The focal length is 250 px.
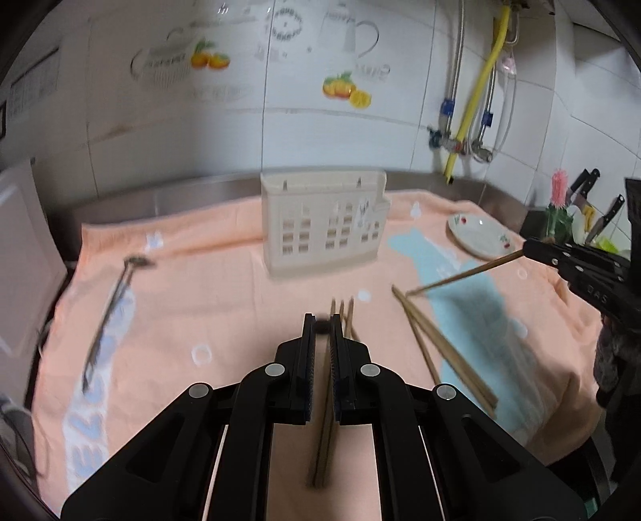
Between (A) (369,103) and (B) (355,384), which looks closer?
(B) (355,384)

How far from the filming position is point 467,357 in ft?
0.891

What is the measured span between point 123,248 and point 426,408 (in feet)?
1.611

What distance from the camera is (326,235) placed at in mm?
341

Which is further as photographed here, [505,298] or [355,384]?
[505,298]

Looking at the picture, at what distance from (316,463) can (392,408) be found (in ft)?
0.589

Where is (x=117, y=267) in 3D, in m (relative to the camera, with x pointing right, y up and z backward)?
(-0.346, -0.013, -0.308)

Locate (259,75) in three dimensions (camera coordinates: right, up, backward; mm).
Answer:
(-103, 295, -307)

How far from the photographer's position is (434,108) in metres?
0.438

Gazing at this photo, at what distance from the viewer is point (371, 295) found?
35.8 cm

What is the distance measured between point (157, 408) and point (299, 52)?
0.527 metres

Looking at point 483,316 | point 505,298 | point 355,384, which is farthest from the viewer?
point 505,298

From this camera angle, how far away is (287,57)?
300mm

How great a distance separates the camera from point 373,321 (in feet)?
1.038

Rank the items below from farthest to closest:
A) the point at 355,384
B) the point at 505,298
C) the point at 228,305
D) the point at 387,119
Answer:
the point at 387,119, the point at 505,298, the point at 228,305, the point at 355,384

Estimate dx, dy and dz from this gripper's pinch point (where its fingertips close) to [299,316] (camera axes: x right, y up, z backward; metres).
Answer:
(-0.030, -0.039, -0.181)

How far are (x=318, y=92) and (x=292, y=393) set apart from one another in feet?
1.437

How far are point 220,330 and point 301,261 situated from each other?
5.84 inches

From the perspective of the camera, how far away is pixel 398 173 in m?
0.497

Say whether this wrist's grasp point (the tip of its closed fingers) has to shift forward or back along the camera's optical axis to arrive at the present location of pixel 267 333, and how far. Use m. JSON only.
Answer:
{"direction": "forward", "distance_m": 0.153}

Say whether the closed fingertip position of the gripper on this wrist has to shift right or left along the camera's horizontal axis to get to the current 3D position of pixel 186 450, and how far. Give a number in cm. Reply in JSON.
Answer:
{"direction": "left", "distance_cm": 3.4}

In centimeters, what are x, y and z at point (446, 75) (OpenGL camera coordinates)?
(27.8, 41.3, -38.9)

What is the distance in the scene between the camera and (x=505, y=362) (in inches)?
10.26

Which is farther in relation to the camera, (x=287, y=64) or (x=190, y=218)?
(x=190, y=218)

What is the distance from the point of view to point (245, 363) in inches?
9.66

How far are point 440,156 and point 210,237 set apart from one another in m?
0.548

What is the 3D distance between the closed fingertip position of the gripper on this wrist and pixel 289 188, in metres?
0.192
